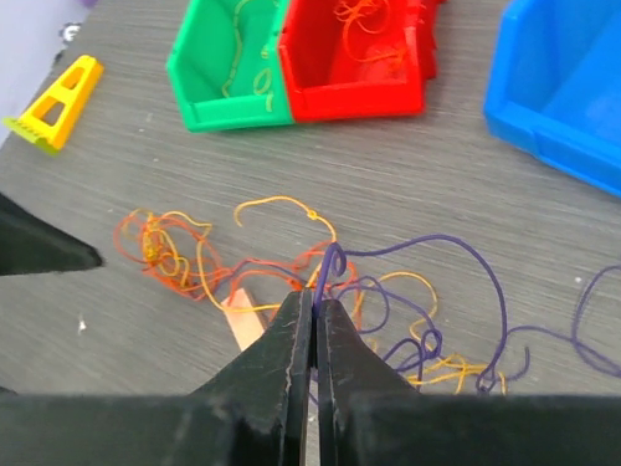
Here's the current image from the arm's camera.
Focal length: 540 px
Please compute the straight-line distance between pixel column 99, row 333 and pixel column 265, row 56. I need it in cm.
32.7
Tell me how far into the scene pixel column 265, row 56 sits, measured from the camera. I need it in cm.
57.1
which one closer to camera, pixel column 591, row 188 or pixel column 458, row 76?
pixel column 591, row 188
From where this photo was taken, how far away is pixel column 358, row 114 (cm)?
46.0
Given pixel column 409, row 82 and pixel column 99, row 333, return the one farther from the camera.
pixel column 99, row 333
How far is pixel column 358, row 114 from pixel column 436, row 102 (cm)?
6.9
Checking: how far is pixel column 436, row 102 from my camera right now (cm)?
46.3
